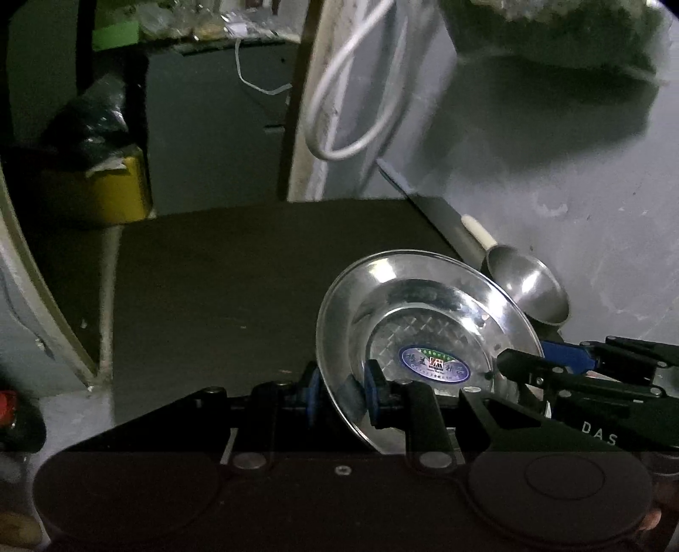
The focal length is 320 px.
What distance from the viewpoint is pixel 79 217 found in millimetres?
1141

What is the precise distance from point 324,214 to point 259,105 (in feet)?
2.230

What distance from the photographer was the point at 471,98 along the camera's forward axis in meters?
0.398

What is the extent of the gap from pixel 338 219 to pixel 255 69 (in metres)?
0.698

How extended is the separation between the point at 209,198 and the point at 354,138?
1.995 ft

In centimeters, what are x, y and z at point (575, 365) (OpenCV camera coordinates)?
(16.1, 5.0, 17.3)

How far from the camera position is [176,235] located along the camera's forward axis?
1.022 ft

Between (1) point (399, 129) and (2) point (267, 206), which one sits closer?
(2) point (267, 206)

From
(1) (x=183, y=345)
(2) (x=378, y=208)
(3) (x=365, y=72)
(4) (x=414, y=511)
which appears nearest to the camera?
(4) (x=414, y=511)

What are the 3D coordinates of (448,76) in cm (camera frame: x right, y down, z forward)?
(17.6, -36.0, 42.0)

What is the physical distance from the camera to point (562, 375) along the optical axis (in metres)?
0.147

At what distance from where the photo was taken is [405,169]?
0.576 metres

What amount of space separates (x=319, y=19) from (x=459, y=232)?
0.492m

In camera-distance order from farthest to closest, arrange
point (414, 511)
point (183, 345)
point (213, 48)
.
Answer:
point (213, 48)
point (183, 345)
point (414, 511)

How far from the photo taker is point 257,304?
276mm

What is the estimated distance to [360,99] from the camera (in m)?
0.558

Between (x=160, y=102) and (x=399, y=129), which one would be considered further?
(x=160, y=102)

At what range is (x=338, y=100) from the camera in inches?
21.90

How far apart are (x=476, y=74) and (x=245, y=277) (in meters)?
0.445

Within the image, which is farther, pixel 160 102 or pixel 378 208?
pixel 160 102

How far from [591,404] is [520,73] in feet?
1.397

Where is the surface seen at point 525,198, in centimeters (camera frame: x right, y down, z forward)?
(24.8, -12.8, 37.0)

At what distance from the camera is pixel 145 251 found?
286mm
